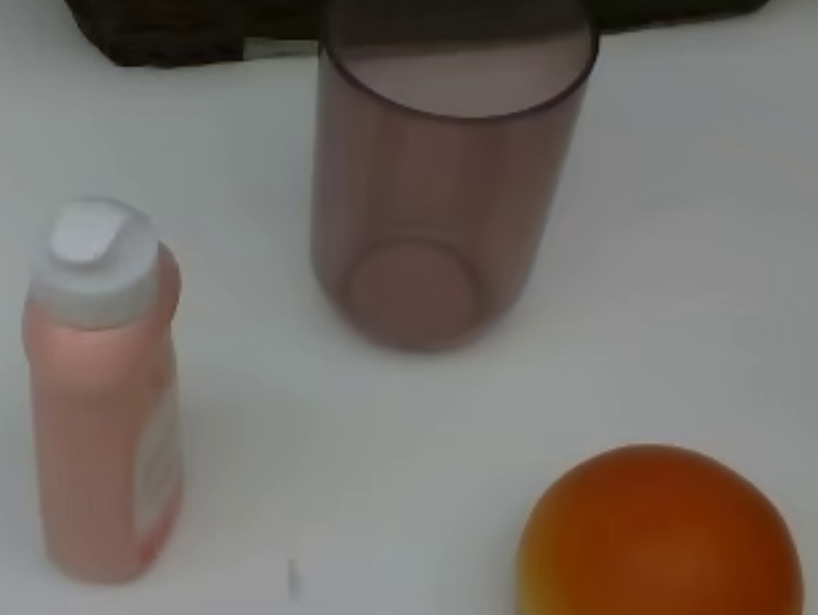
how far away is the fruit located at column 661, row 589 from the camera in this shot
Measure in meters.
Roughly 0.369 m from the viewpoint.

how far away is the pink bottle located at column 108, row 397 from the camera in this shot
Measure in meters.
Roughly 0.350 m from the viewpoint.

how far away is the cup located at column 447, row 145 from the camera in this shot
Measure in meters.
Roughly 0.385 m from the viewpoint.

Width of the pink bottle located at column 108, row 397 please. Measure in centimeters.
Looks like 3.5 cm.

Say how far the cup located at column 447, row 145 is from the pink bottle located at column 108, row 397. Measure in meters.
About 0.104 m, straight-line.

